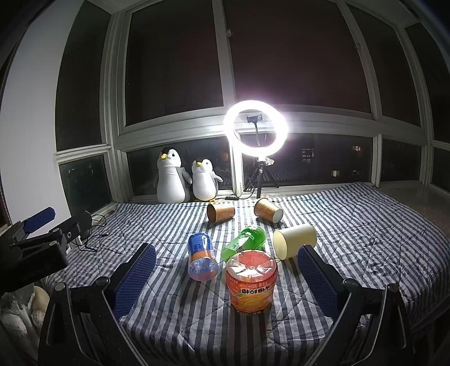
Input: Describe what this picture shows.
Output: A gripper with open jaws faces a table with a striped cloth, holding several containers, two penguin figures and a lit ring light in front of dark windows.
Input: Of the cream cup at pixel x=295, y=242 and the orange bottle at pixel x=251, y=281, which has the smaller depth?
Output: The orange bottle
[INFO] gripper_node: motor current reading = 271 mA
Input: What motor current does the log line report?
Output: The log line reports a motor current of 271 mA.
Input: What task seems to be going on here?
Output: Picking up tabletop containers
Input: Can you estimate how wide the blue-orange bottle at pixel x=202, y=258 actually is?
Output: 0.06 m
